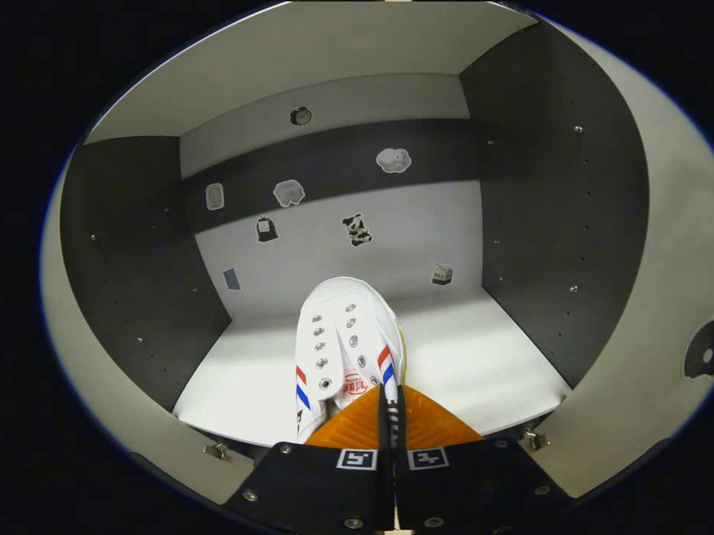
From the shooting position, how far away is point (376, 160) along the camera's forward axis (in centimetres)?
30.1

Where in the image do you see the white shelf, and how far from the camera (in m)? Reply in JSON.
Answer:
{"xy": [491, 357], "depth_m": 0.228}

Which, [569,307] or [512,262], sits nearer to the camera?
[569,307]

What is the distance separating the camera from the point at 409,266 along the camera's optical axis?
1.216ft

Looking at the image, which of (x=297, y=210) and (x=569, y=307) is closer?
(x=569, y=307)

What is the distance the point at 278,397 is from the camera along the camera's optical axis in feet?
0.780

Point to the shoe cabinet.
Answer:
(134,246)

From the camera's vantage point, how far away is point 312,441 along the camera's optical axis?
0.245 feet

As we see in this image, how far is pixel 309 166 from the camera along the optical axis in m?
0.307

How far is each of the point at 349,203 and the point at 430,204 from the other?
0.119 meters

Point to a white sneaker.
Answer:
(346, 342)

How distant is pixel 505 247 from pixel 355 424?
0.290 m

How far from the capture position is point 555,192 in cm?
14.0

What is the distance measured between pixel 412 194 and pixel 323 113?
195 mm

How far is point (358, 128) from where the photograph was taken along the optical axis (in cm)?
28.0

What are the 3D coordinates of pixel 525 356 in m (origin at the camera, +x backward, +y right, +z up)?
(-0.207, 0.195, -0.120)

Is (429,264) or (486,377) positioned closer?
(486,377)

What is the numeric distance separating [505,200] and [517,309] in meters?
0.164

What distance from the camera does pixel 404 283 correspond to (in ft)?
1.261

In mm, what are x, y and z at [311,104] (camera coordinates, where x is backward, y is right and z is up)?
(-263, -78, 270)
